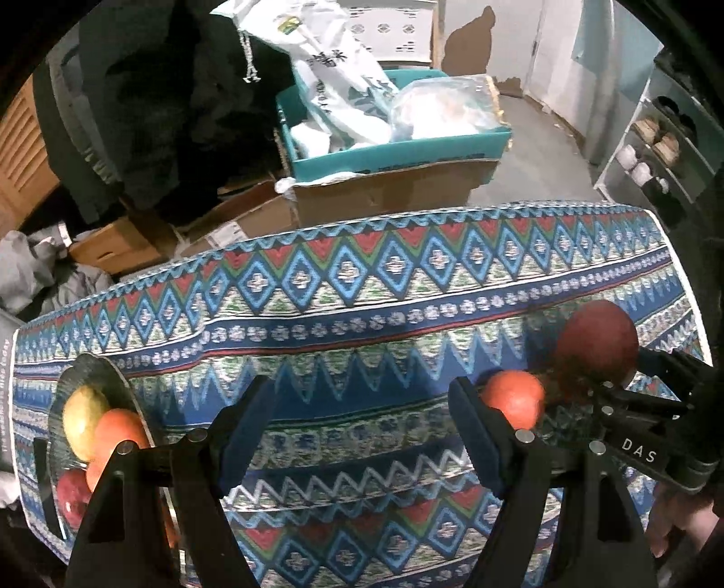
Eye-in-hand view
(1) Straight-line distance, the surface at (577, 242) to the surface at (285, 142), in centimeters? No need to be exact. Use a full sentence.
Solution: The segment joining the surface at (577, 242) and the surface at (285, 142) has a length of 38 cm.
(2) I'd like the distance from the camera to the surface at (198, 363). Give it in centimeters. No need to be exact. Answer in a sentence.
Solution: The distance between the camera and the surface at (198, 363) comes out to 18 cm.
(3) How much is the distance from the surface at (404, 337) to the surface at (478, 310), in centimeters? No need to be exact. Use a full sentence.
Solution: The Euclidean distance from the surface at (404, 337) to the surface at (478, 310) measures 6 cm.
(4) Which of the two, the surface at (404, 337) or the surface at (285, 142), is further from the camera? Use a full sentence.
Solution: Of the pair the surface at (404, 337) and the surface at (285, 142), the one farther out is the surface at (285, 142).
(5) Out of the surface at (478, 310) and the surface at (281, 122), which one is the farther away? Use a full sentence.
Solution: When the surface at (478, 310) and the surface at (281, 122) are compared by camera distance, the farther is the surface at (281, 122).
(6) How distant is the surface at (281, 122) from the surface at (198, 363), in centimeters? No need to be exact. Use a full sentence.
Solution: The surface at (281, 122) lies at a distance from the surface at (198, 363) of about 35 cm.
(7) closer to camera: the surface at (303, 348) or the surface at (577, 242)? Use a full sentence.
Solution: Comparing how far the surface at (303, 348) and the surface at (577, 242) are from the camera, the nearer is the surface at (303, 348).
